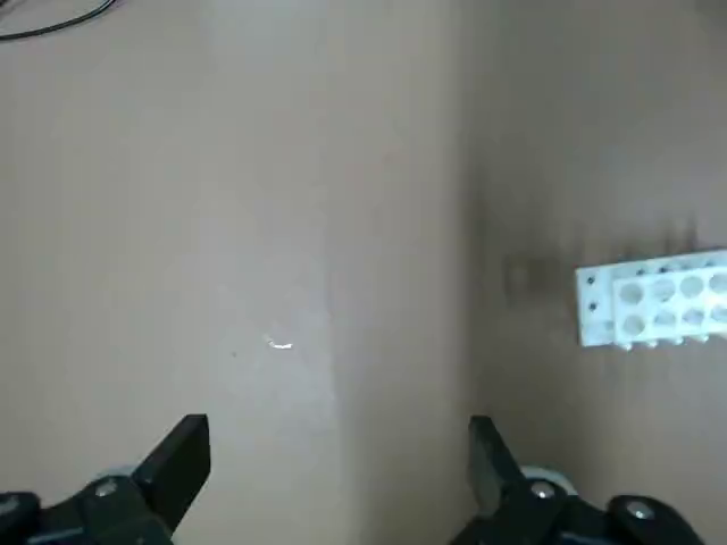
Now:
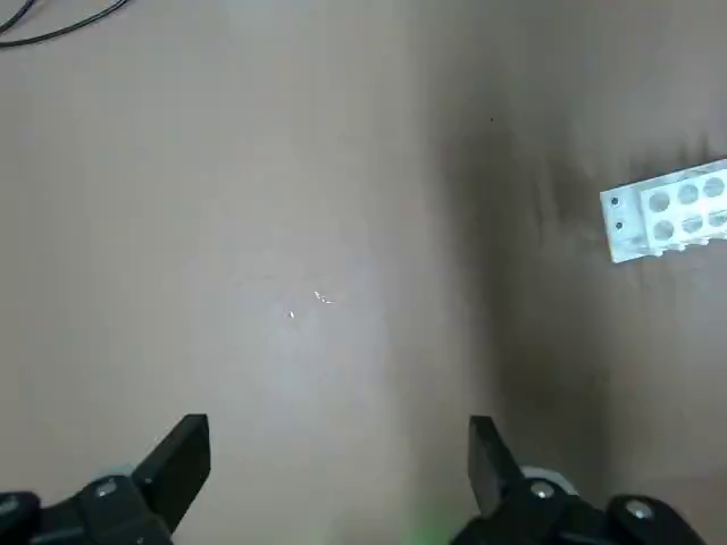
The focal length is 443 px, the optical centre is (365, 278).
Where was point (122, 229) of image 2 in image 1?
[68, 247]
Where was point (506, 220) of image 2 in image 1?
[472, 287]
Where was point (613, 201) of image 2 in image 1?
[589, 280]
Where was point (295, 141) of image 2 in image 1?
[259, 177]
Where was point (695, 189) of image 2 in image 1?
[672, 285]
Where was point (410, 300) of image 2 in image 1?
[362, 358]
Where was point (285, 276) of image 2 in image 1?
[233, 317]
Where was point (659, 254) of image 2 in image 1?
[628, 347]
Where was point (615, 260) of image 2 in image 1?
[582, 343]
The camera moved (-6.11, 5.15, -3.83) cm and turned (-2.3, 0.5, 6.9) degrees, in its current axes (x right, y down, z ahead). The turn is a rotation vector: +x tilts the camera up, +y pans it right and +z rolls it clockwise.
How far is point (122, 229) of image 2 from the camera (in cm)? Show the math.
Same point in image 1: (68, 247)
Lens distortion: small
Without the rotation = (68, 247) rotated by (2.3, -0.5, -6.9) degrees = (59, 265)
Parallax in x = 59 − 122 = -63 px
Pixels from centre = 59 − 365 = -306 px
Depth = (focal length × move right − pixels from centre × move ahead) / parallax = (443 × (-6.11) − (-306) × (-3.83)) / (-63) = (-2706.73 − 1171.98) / (-63) = -3878.71 / (-63) = 61.6 cm
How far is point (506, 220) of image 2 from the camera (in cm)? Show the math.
Same point in image 1: (472, 287)
Lens distortion: small
Without the rotation = (472, 287) rotated by (2.3, -0.5, -6.9) degrees = (467, 257)
Parallax in x = 467 − 506 = -39 px
Pixels from centre = 467 − 365 = 102 px
Depth = (focal length × move right − pixels from centre × move ahead) / parallax = (443 × (-6.11) − 102 × (-3.83)) / (-39) = (-2706.73 − (-390.66)) / (-39) = -2316.07 / (-39) = 59.4 cm
